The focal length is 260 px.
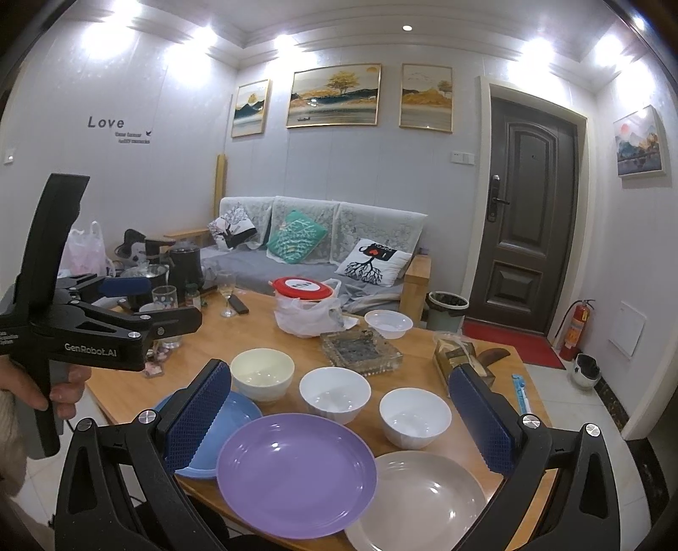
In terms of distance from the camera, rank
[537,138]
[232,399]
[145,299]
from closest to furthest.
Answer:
[232,399] → [145,299] → [537,138]

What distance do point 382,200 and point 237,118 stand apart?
1.720 meters

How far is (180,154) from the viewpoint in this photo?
5.706 feet

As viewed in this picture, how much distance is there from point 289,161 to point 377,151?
0.764m

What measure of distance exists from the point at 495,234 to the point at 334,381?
76.94 inches

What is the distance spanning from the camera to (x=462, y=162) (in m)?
1.578

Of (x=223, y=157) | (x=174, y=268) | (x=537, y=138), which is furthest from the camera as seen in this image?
(x=223, y=157)

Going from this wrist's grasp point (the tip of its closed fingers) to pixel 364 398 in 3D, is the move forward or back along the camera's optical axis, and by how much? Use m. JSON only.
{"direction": "forward", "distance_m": 0.276}

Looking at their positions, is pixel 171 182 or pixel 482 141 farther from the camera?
pixel 171 182

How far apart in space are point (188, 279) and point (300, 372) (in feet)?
1.727

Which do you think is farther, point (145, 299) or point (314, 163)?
point (314, 163)

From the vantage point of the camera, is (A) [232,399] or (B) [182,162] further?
(B) [182,162]

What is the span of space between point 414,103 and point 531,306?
1.926 metres

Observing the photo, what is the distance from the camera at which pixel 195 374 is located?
46.9 cm

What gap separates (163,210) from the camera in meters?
1.739

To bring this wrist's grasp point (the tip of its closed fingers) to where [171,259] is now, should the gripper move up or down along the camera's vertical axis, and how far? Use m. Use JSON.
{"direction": "up", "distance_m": 0.135}

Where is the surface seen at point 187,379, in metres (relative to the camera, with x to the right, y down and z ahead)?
(-0.307, 0.186, 0.449)

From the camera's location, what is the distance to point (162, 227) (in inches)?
69.80

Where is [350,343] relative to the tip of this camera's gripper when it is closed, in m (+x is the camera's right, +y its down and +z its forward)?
(0.031, 0.101, 0.522)

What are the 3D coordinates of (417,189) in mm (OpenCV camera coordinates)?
(579, -728, 1747)

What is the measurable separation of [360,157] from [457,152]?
73.5 centimetres

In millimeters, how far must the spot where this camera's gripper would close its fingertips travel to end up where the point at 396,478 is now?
298

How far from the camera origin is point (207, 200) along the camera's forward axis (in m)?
2.199

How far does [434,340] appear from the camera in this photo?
0.708 meters

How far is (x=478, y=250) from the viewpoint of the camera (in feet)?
5.605

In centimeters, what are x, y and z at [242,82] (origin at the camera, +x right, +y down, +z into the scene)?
(-99.4, -214.3, 194.3)

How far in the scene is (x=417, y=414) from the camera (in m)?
0.405
